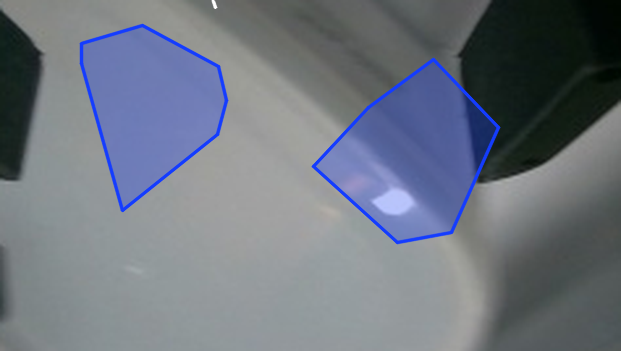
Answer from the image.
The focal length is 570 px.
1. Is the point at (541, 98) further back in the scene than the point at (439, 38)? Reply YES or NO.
NO.
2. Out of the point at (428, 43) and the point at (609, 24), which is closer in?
The point at (609, 24).
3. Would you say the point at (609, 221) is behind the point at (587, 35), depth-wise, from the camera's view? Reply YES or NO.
YES.
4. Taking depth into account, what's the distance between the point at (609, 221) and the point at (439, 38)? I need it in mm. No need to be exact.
About 64 millimeters.
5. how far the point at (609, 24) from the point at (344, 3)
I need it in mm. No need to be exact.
About 74 millimeters.
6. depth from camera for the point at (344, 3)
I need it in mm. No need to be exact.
About 132 millimeters.
